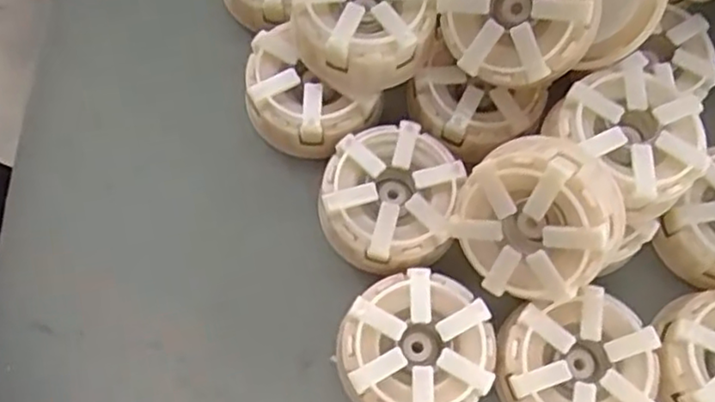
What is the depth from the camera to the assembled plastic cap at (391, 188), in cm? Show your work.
Opposite edges: (392, 124), (391, 274)
Real size parallel to the image plane: about 6.5 cm
Apparent size = sqrt((392 - 391)^2 + (274 - 124)^2) = 150 px
Focal length: about 670 px
Depth = focal length * real size / apparent size = 670 * 6.5 / 150 = 29.0 cm
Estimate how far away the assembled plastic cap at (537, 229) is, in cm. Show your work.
Opposite edges: (449, 218), (626, 218)
Real size parallel to the image plane: about 6.8 cm
Apparent size = 626 - 449 = 177 px
Depth = focal length * real size / apparent size = 670 * 6.8 / 177 = 25.7 cm
